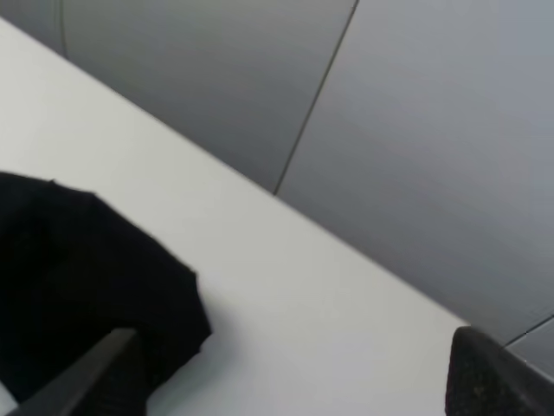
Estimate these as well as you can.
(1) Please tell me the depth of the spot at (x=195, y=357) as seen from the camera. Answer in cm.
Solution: about 49.6cm
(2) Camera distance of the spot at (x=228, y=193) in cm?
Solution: about 60.9cm
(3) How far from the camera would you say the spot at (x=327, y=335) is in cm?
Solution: about 54.8cm
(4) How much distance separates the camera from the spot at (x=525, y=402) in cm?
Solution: about 8.5cm
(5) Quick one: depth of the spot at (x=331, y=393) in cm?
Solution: about 51.8cm
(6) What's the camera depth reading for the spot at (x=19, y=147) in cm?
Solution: about 55.5cm
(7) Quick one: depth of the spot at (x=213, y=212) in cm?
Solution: about 58.7cm
